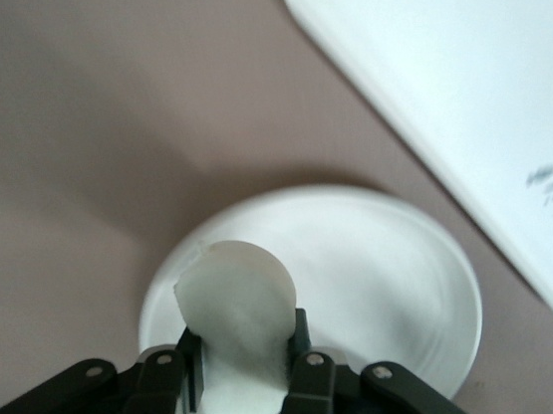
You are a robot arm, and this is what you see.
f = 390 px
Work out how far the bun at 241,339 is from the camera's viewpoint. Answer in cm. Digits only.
13.1

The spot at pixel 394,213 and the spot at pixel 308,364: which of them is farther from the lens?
spot at pixel 394,213

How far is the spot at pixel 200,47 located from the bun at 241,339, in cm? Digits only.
13.4

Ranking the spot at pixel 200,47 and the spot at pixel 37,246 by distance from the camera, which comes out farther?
spot at pixel 37,246

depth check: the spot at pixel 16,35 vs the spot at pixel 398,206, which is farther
spot at pixel 398,206

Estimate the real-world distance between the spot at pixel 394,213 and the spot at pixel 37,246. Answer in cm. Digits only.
20.0

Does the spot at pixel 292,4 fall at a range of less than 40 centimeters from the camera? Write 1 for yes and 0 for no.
1

